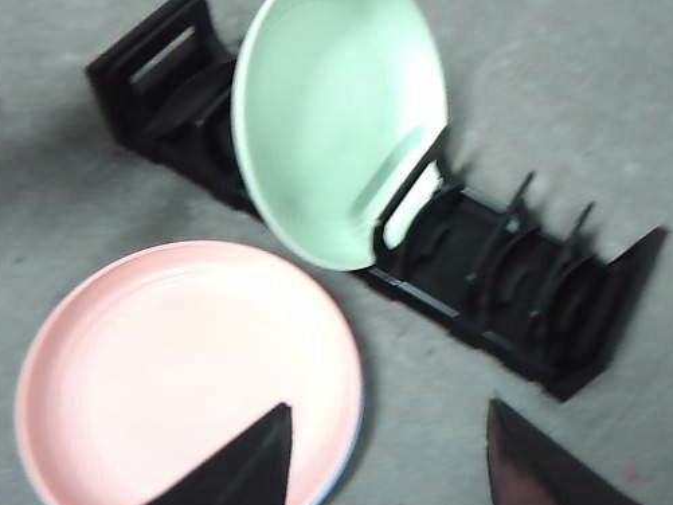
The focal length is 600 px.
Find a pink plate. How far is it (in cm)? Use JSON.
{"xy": [184, 339], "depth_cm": 42.0}
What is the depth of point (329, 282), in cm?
45.6
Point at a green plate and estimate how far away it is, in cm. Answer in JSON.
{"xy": [340, 89], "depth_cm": 42.1}
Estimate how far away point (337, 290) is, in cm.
45.4
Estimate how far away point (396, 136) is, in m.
0.47
